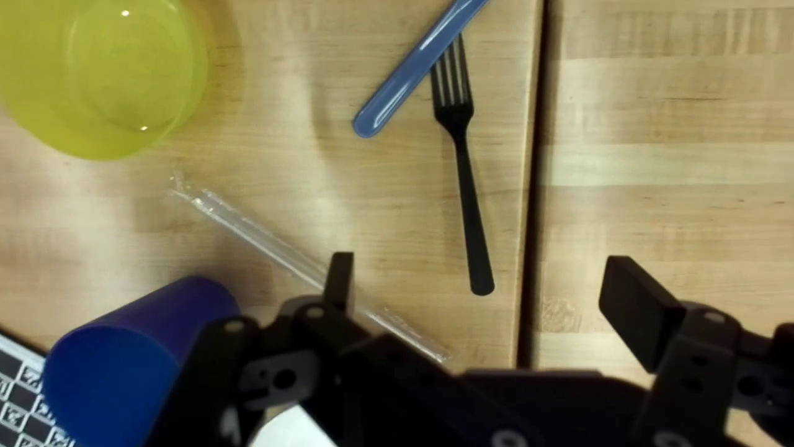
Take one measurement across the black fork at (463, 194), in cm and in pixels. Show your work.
Physical span ≈ 15.3 cm
Opposite edges: (446, 49), (475, 294)
Span in pixels = √((475 - 446)² + (294 - 49)²) = 247 px
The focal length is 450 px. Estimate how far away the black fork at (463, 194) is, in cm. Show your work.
Distance from the camera = focal length · physical span / span in pixels = 450 · 15.3 / 247 = 27.9 cm
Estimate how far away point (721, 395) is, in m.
0.083
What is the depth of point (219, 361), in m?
0.095
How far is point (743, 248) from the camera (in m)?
0.303
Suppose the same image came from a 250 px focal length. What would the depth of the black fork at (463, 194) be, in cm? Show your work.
Distance from the camera = focal length · physical span / span in pixels = 250 · 15.3 / 247 = 15.5 cm
